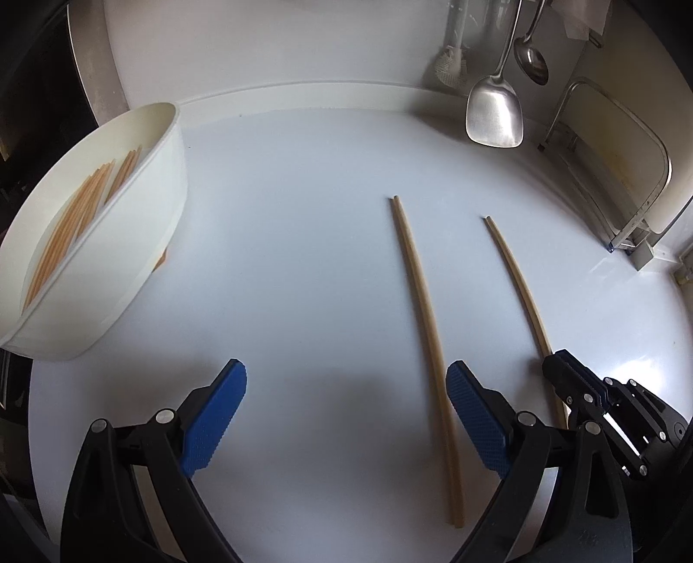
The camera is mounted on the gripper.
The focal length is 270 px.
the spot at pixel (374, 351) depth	14.9 cm
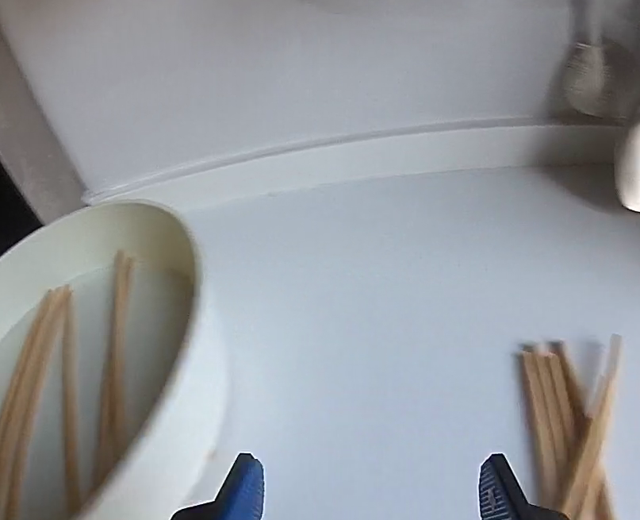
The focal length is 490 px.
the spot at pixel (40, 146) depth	40.2 cm
